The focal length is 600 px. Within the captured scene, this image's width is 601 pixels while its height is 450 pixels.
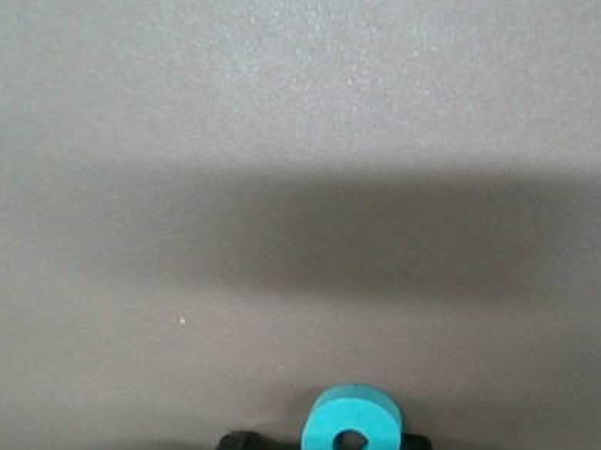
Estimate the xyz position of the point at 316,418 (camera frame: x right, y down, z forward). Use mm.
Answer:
(4, 47, 145)

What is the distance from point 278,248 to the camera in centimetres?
14.7

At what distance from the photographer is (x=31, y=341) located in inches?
6.30

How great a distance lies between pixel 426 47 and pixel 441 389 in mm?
83

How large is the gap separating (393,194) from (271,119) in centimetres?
3.3

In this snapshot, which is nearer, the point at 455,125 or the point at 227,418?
the point at 455,125

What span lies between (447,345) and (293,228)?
48 millimetres

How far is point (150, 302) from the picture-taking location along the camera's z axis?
0.154 m

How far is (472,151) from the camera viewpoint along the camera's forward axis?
136 mm

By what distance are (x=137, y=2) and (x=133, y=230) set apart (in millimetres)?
53

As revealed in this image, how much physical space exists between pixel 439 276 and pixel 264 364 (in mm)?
50

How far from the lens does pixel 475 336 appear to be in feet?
0.469

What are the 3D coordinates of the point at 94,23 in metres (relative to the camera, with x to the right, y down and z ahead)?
(-0.047, -0.046, 0.144)

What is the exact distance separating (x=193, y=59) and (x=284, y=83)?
22 mm

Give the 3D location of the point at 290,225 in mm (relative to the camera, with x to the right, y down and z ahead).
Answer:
(-2, 0, 145)

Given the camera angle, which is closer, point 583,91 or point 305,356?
point 583,91

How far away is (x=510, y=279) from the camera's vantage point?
139mm

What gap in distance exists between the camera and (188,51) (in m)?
0.142

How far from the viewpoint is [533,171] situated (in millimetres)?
135

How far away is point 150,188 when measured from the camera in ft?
0.487

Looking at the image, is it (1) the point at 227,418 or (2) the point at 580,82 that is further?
(1) the point at 227,418
